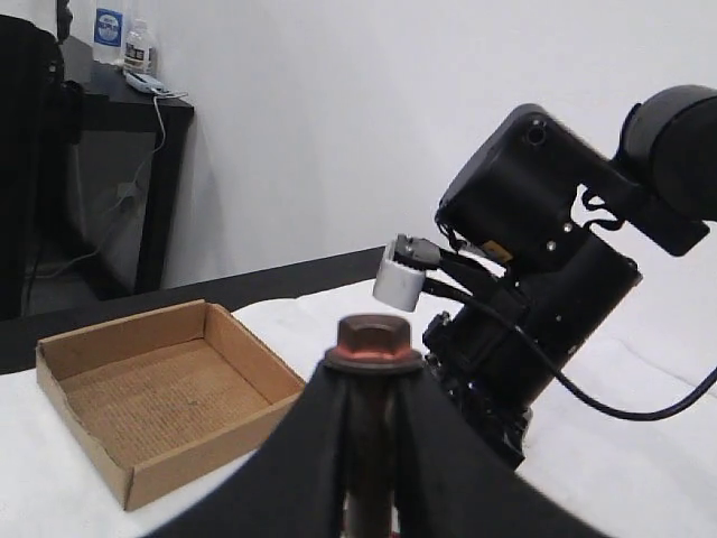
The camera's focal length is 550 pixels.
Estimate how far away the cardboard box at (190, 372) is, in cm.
43.3
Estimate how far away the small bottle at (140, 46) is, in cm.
145.4
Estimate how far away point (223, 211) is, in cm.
139.3
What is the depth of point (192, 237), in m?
1.513
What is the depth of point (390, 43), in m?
0.947
